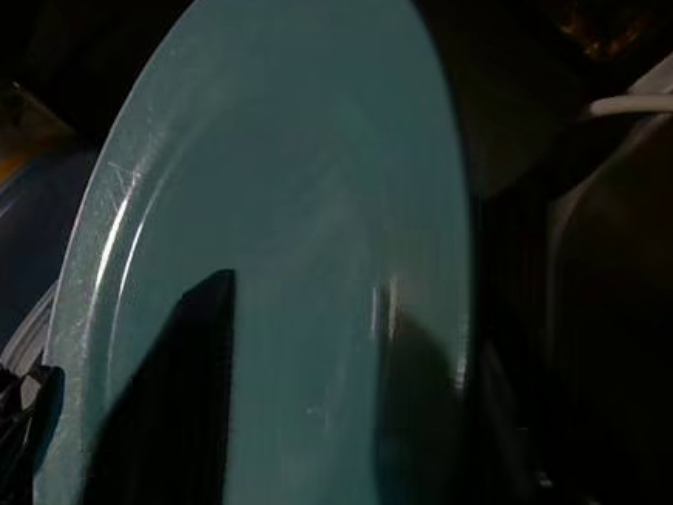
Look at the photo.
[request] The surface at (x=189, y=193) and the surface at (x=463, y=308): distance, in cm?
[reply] It comes to 13.0 cm.
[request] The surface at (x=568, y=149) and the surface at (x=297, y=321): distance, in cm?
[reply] It comes to 31.9 cm.
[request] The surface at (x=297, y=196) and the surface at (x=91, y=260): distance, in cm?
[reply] It comes to 10.5 cm.
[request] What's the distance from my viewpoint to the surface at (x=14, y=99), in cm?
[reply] Roughly 59.4 cm from the viewpoint.
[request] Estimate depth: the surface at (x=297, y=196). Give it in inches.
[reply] The camera is 6.0 in from the surface at (x=297, y=196).
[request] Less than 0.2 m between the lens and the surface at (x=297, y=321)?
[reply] yes
